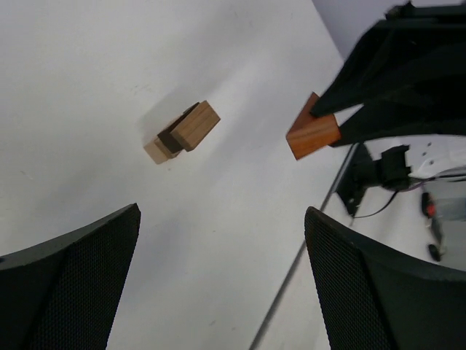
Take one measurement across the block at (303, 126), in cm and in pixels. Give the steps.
Real span ≈ 3.5 cm
Endpoints: (286, 135), (327, 115)
Span in pixels = √((327 − 286)² + (135 − 115)²) = 46 px
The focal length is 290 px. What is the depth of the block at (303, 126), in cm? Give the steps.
Depth = focal length × real span / span in pixels = 290 × 3.5 / 46 = 22.1 cm
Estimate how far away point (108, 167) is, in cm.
34.3
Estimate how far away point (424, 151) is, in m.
0.533
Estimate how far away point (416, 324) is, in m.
0.060
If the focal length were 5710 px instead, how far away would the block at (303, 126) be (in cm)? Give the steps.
Depth = focal length × real span / span in pixels = 5710 × 3.5 / 46 = 434.5 cm
